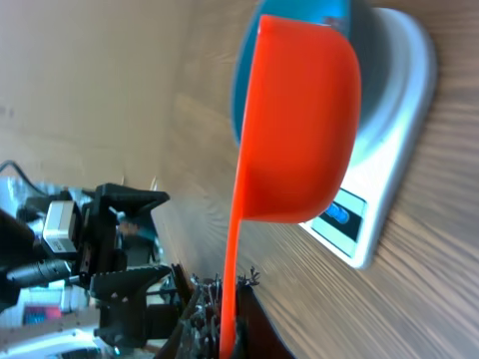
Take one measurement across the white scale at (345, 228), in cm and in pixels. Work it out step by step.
Real span ≈ 20.8 cm
Opposite edges: (334, 253), (414, 20)
Span in pixels = sqrt((414 - 334)^2 + (253 - 20)^2) = 246 px
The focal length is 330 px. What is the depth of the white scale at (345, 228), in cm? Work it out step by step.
Distance from the camera = focal length * real span / span in pixels = 330 * 20.8 / 246 = 27.9 cm
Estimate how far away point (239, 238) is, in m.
0.516
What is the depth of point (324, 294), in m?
0.330
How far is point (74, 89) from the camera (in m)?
0.936
